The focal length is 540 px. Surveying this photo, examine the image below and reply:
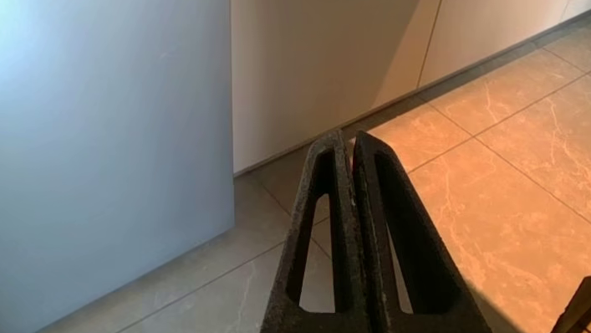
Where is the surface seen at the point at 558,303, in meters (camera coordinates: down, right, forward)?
(0.287, 0.553, 1.117)

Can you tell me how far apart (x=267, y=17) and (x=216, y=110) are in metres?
0.20

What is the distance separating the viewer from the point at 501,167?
4.567 feet

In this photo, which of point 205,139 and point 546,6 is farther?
point 546,6

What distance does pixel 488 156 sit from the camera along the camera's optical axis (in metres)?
1.42

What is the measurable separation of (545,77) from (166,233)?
1.29m

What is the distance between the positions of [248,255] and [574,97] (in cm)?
112.6

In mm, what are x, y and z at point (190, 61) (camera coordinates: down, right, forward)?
(-163, -163, 835)

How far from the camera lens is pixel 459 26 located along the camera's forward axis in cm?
139.7

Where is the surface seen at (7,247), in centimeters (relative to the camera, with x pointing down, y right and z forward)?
(12.4, -44.6, 83.5)

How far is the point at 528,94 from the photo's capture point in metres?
1.62

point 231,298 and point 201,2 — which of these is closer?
point 201,2

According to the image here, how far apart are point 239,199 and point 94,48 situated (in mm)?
606

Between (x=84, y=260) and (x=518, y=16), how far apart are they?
1.33m

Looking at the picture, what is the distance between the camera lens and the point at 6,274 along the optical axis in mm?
866

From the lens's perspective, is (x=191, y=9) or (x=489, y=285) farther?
(x=489, y=285)

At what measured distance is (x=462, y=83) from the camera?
1.65 meters

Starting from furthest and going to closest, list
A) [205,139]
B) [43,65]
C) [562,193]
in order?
1. [562,193]
2. [205,139]
3. [43,65]

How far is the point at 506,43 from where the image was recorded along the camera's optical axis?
5.245 feet

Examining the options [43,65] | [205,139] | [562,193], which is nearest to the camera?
[43,65]

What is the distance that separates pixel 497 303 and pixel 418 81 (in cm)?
61.2

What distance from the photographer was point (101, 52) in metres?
0.73

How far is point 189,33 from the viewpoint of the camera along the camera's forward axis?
2.634ft
